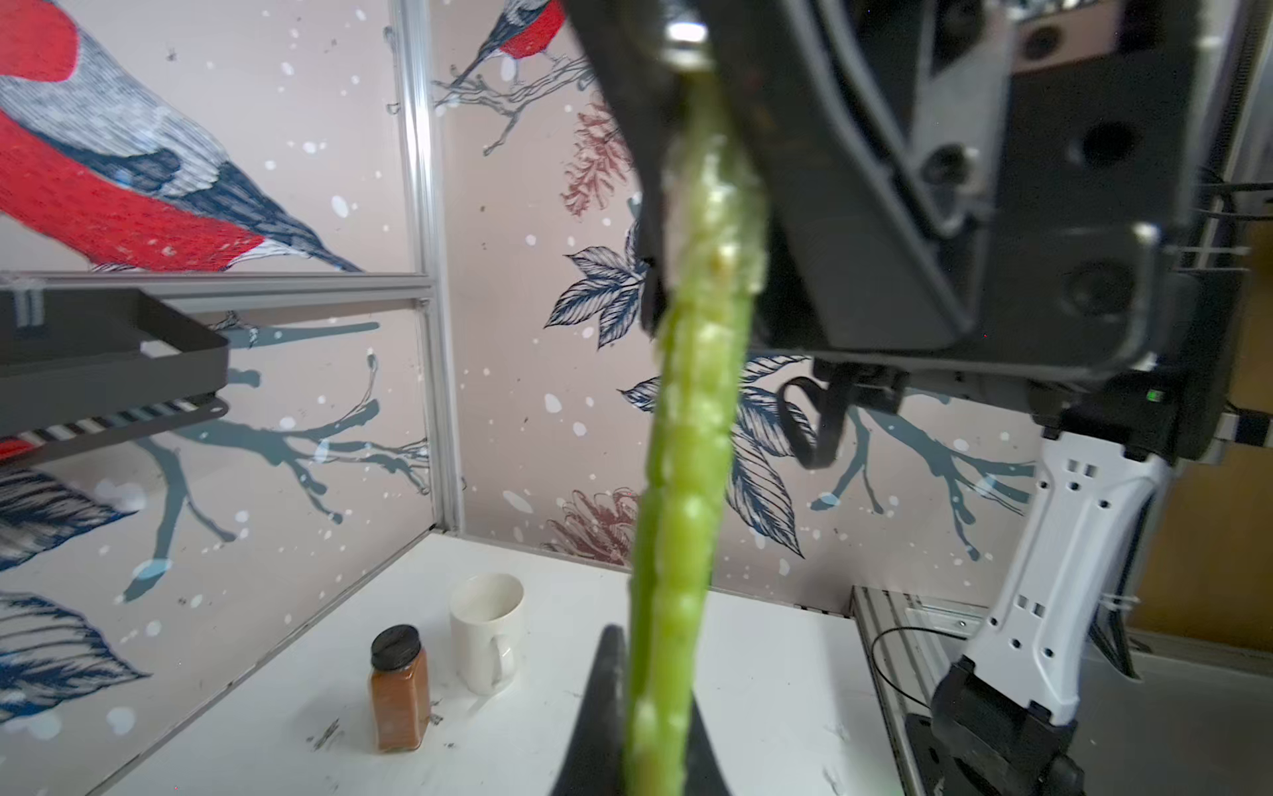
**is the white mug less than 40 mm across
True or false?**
False

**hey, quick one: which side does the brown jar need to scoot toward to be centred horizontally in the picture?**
Right

